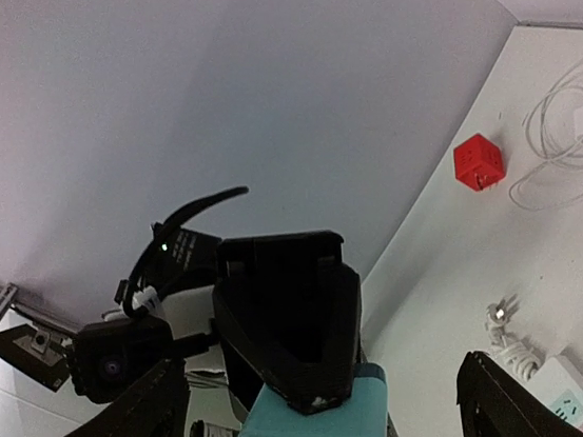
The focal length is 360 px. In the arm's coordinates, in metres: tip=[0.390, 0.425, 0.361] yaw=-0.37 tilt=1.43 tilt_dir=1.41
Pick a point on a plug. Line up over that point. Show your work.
Plug: pixel (322, 423)
Spot straight below the gripper: (328, 383)
Gap right in the image ≈ 0.000 m
Gap up in the image ≈ -0.013 m
Image right, in the arm's axes = (cos(yaw), sin(yaw)) = (cos(-0.37), sin(-0.37)) = (0.932, -0.362)
Image up, in the arm's axes = (-sin(yaw), cos(yaw)) = (0.362, 0.932)
Move = gap right × image right + gap up × image up = 0.000 × (0.932, -0.362) + (-0.013) × (0.362, 0.932) = (-0.005, -0.012) m
Target = tip + move = (0.390, 0.425) + (-0.005, -0.012) = (0.385, 0.413) m
Distance to move = √((-0.005)² + (-0.012)²) = 0.013 m
Already lined up (within 0.02 m)? 0.013 < 0.02, so yes
